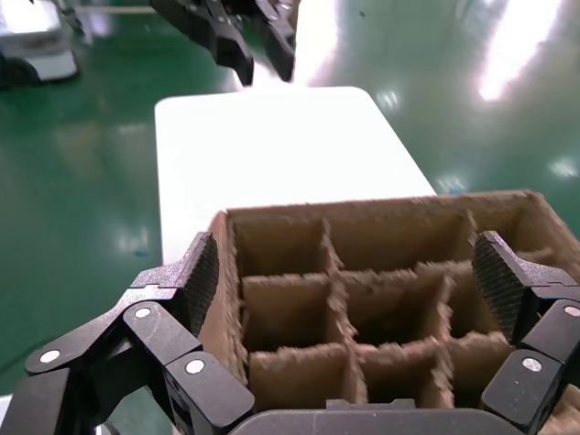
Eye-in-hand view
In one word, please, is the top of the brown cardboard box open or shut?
Open
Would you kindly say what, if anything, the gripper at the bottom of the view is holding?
The gripper doesn't appear to be holding anything, as its fingers are spread apart over the brown divided box.
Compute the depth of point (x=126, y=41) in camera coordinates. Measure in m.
2.77m.
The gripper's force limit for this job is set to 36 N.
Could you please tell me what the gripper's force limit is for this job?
The gripper's force limit for this job is 36 N.
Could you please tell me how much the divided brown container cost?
I can't tell its price from the photo.
